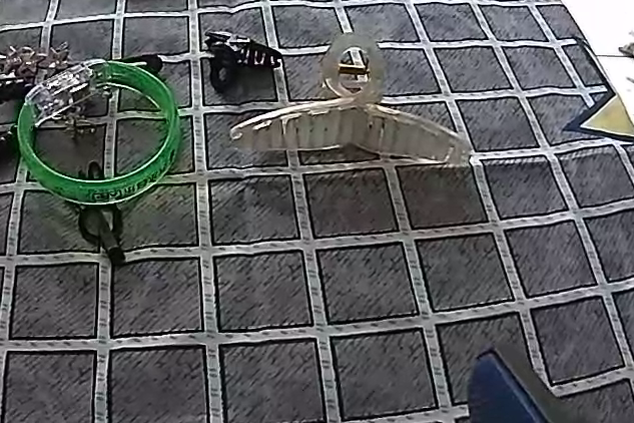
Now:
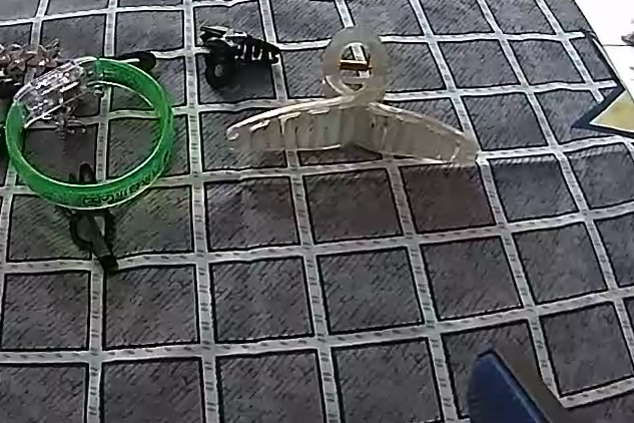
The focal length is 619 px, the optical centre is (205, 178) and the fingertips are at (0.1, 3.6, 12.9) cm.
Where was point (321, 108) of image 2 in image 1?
[321, 110]
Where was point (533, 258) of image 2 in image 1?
[524, 254]
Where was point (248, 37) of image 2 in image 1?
[251, 42]
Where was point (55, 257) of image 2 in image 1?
[65, 249]
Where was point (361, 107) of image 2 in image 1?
[359, 109]
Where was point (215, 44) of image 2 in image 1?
[219, 49]
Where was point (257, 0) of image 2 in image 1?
[260, 7]
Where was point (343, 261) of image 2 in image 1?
[341, 255]
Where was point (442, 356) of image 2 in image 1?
[436, 346]
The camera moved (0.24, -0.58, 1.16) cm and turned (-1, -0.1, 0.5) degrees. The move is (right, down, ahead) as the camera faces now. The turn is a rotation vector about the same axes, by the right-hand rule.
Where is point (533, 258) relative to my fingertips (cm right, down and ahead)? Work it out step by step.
Same point in image 1: (524, 254)
Lens distortion: significant, but it mostly cancels in the depth
Corrected for the turn = (524, 254) rotated by (1, 0.1, -0.5) degrees = (525, 240)
Disparity in y = 240 - 258 = -18 px
Pixels from centre = 240 - 178 = 62 px
Depth = (focal length * move down - pixels from centre * move ahead) / disparity = (619 * (-0.58) - 62 * 1.16) / (-18) = (-359.02 - 71.92) / (-18) = -430.94 / (-18) = 23.9 cm
Right of the camera ≈ 14.2 cm
Down from the camera ≈ 3.4 cm
Offset = (right, down, depth) - fingertips = (14.2, 3.4, 23.9) - (0.1, 3.6, 12.9) = (14.1, -0.2, 11.0) cm
Is that point where the fingertips would close? no
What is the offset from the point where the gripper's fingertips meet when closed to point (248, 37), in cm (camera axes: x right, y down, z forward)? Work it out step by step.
Same point in image 1: (251, 42)
Lens distortion: small
Corrected for the turn = (251, 42) rotated by (1, 0.1, -0.5) degrees = (251, 30)
Disparity in y = 30 - 37 = -7 px, too small to triangulate
Estimated depth ≈ 30.0 cm
Right of the camera ≈ 2.2 cm
Down from the camera ≈ -7.0 cm
Offset = (right, down, depth) - fingertips = (2.2, -7.0, 30.0) - (0.1, 3.6, 12.9) = (2.1, -10.6, 17.1) cm
Is that point where the fingertips would close? no
